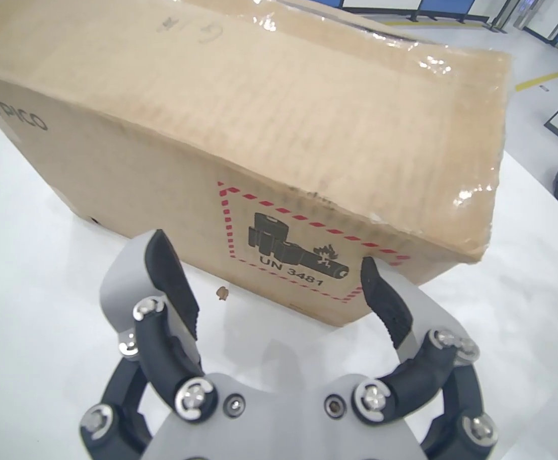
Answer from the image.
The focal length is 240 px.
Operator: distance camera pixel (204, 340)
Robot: Roughly 8.2 inches from the viewpoint.
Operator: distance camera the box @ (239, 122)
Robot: Roughly 4.0 inches from the viewpoint.
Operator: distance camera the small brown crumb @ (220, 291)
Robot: Roughly 9.2 inches from the viewpoint.
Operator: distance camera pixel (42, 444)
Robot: Roughly 6.1 inches from the viewpoint.
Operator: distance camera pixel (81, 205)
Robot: Roughly 8.6 inches from the viewpoint.
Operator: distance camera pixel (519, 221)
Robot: Roughly 13.6 inches from the viewpoint.
